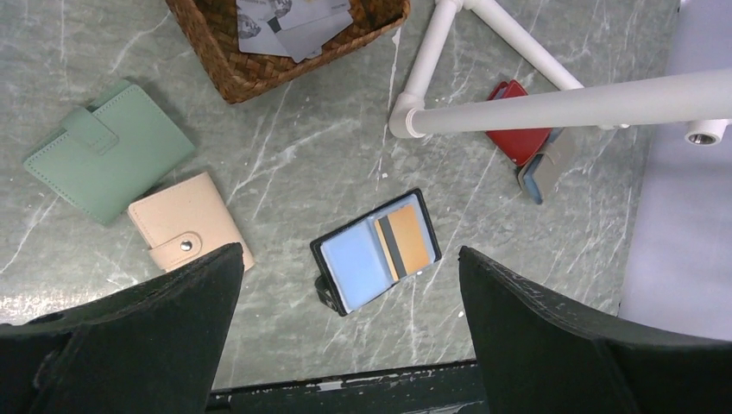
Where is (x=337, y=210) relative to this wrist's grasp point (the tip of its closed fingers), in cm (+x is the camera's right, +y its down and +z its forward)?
(-2.5, -1.7, 28.6)

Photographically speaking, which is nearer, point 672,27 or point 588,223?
point 588,223

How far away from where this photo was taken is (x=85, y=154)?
0.298 metres

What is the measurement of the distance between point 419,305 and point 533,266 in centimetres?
22.8

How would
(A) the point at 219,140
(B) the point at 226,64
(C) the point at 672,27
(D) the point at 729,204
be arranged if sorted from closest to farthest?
(B) the point at 226,64
(A) the point at 219,140
(D) the point at 729,204
(C) the point at 672,27

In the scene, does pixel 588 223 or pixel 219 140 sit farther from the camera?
pixel 588 223

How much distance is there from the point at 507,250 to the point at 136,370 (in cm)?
56.6

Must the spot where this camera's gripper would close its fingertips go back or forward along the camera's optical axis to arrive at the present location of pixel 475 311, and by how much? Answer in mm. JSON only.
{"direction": "back", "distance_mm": 23}

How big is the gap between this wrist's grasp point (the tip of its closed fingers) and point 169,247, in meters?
0.253

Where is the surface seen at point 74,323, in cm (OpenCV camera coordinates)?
(-5.6, 2.2, 7.1)

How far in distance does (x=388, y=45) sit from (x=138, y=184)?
0.306m

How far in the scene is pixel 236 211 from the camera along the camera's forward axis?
1.259 ft

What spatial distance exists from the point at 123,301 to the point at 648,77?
2.916ft

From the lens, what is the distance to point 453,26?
47.6 cm

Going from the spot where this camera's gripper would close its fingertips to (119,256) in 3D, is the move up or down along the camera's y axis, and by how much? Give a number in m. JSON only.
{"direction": "down", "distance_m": 0.026}

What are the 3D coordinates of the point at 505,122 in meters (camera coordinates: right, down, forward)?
(0.114, -0.070, 0.301)

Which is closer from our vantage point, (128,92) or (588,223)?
(128,92)

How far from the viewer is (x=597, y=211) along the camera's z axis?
2.207 ft

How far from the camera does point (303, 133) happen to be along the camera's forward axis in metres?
0.405

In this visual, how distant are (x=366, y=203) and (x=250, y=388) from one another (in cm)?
24.9

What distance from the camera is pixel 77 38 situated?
30.7 centimetres

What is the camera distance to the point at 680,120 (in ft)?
0.670

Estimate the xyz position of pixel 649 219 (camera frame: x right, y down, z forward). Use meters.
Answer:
(0.573, 0.020, 0.742)

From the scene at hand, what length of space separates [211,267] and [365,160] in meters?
0.337

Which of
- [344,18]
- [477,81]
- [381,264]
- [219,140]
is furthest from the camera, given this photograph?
[477,81]

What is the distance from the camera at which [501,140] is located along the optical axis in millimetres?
516

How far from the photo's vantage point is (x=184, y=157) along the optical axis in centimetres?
34.0
